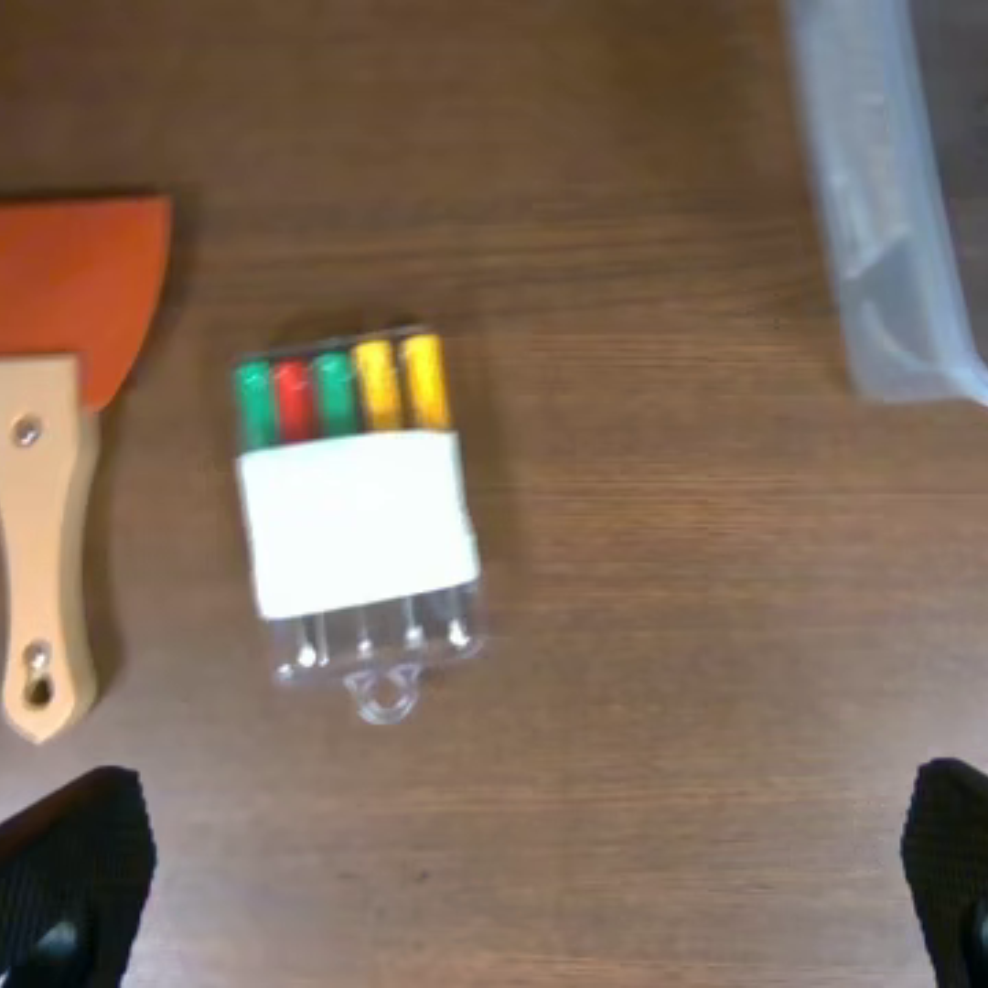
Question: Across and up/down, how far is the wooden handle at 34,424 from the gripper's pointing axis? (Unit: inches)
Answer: Left by 6.6 inches, down by 1.5 inches

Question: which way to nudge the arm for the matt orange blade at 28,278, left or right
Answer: Left

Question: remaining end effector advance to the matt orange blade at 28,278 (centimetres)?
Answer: 23.0 centimetres

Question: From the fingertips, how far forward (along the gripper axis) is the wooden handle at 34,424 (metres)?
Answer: 0.208 metres

